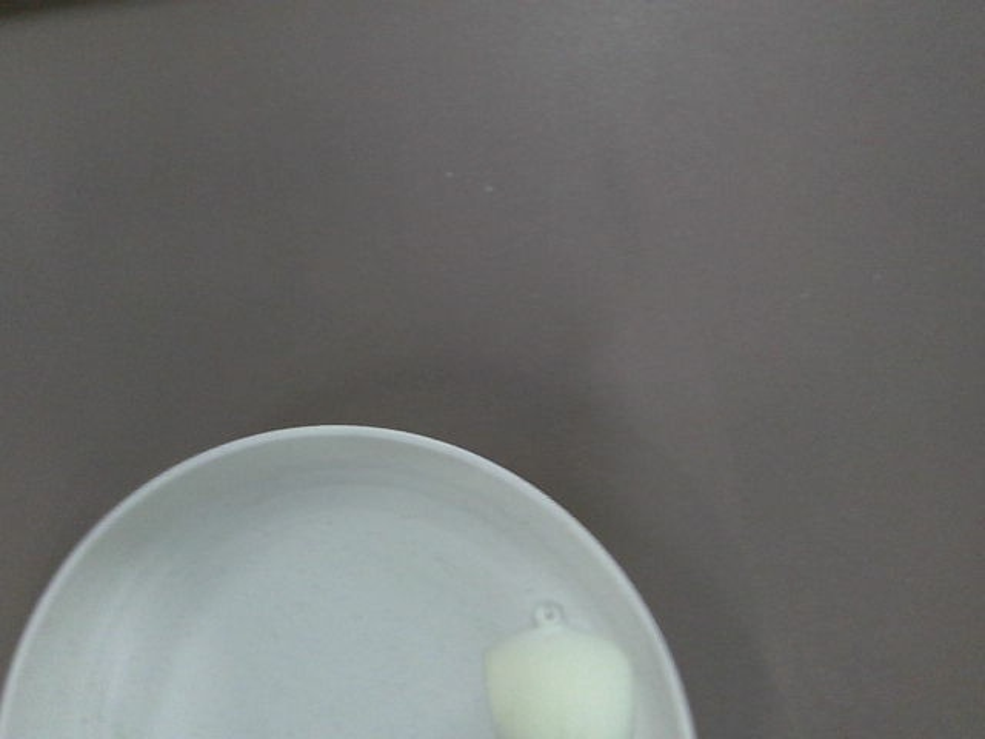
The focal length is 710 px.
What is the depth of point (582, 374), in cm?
23.4
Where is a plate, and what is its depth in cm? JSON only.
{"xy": [305, 584], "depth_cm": 22.6}
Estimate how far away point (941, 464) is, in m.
0.227
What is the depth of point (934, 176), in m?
0.237
